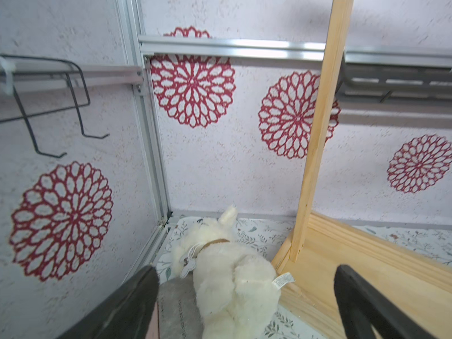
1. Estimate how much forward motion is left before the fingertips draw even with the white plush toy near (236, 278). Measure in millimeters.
Approx. 116 mm.
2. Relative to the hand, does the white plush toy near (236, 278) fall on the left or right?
Left.
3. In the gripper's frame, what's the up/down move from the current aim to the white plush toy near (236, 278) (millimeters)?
171 mm down.
